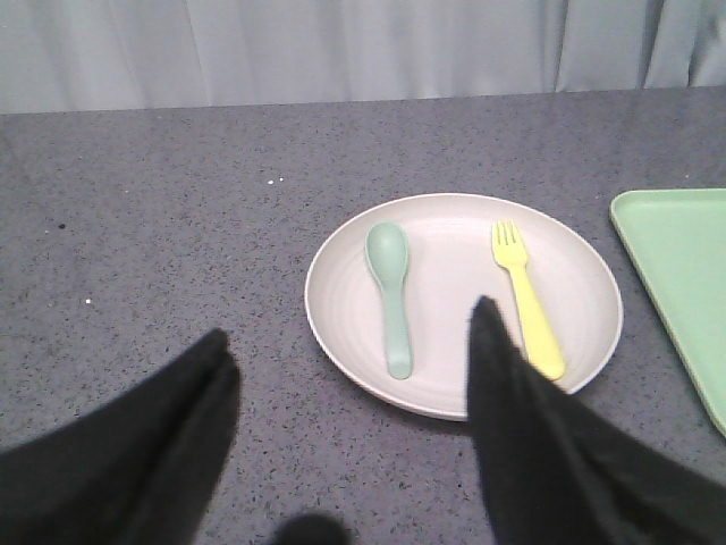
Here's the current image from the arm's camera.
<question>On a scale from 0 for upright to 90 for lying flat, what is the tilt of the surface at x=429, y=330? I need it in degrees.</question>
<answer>89</answer>
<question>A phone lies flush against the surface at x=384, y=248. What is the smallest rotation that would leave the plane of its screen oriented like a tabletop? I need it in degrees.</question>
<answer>13</answer>
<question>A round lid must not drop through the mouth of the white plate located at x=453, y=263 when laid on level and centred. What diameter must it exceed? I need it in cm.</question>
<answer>21.6</answer>
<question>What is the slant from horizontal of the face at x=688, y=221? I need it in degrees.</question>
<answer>1</answer>
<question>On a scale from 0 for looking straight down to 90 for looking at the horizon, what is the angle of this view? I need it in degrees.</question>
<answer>47</answer>
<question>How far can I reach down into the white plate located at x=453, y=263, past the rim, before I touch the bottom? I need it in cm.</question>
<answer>2.8</answer>
